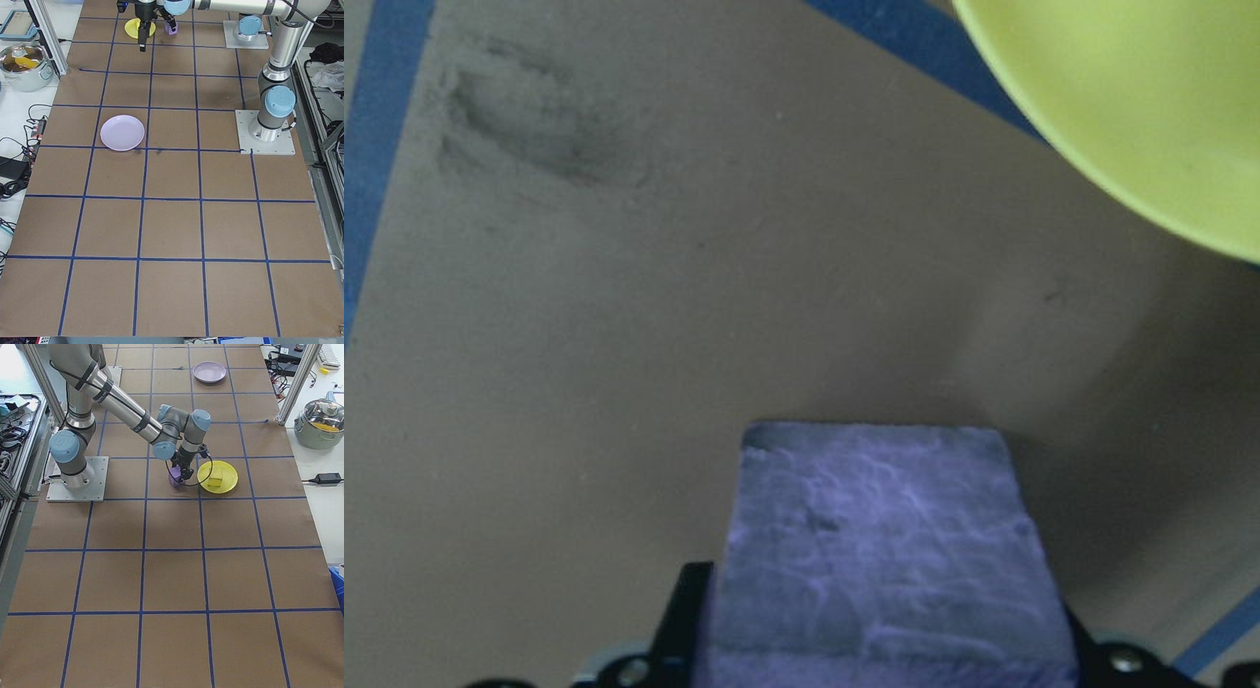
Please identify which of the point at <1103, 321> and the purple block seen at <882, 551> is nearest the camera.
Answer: the purple block seen at <882, 551>
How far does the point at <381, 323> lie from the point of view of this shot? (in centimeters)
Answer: 14.8 centimetres
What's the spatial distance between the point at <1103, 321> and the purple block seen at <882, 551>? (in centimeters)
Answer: 7.1 centimetres
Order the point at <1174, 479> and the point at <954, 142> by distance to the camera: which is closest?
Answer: the point at <954, 142>
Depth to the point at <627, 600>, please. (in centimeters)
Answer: 18.3 centimetres
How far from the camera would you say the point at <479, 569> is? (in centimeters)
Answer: 18.0 centimetres
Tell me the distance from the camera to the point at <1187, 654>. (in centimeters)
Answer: 18.8 centimetres
